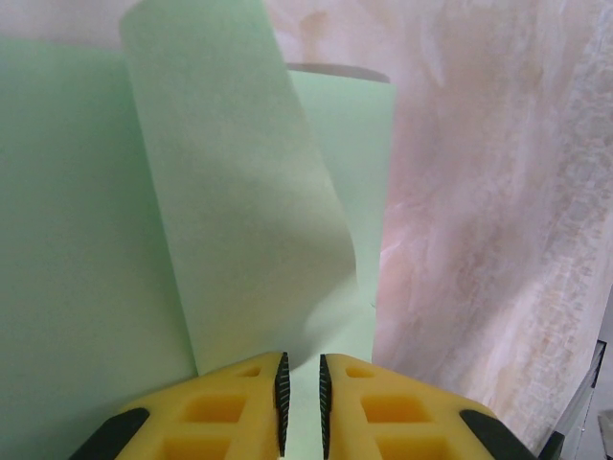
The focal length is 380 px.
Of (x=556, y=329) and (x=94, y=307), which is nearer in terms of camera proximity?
(x=94, y=307)

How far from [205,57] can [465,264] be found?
0.429ft

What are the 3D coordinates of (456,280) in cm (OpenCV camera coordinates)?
(6.4, 1.9, 15.3)

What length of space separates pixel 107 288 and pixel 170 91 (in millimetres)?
35

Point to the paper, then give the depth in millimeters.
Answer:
(87, 241), 59 millimeters

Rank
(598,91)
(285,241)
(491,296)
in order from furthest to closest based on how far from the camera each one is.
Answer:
(598,91), (491,296), (285,241)

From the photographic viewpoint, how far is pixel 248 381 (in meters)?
0.074

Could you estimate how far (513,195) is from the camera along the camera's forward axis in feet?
0.572

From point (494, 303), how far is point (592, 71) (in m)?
0.146

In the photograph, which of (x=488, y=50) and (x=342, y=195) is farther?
(x=488, y=50)

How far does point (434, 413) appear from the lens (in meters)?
0.063

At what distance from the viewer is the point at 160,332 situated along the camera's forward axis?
7.0cm

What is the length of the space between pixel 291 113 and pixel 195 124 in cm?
2.2

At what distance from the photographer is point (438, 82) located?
0.369 feet

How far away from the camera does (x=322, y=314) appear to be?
10.3 cm

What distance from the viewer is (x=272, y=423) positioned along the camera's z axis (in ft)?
0.233

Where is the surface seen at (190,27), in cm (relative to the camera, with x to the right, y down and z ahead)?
(-1.8, -3.4, 6.3)

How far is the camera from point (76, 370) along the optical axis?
0.203 feet
